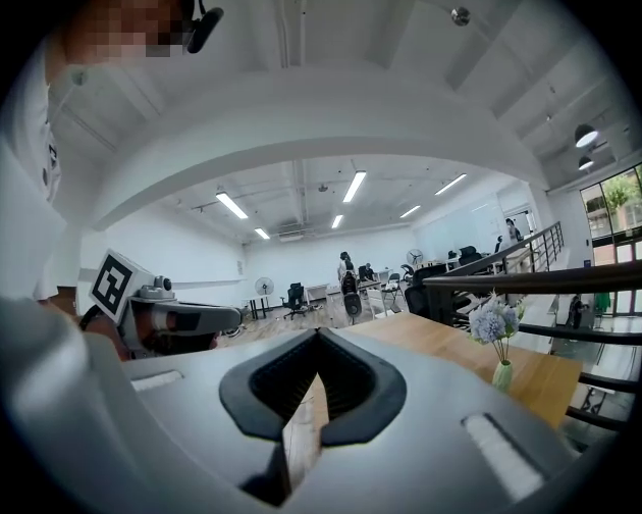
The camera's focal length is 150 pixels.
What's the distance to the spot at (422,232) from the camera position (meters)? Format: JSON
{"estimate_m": 5.868}
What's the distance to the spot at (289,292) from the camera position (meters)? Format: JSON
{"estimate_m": 4.374}
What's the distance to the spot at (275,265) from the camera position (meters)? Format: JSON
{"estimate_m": 5.854}
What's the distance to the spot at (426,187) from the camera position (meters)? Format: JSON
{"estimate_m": 4.739}
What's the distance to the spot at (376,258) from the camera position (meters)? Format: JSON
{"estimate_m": 6.131}
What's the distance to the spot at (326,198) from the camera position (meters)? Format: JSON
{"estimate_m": 4.835}
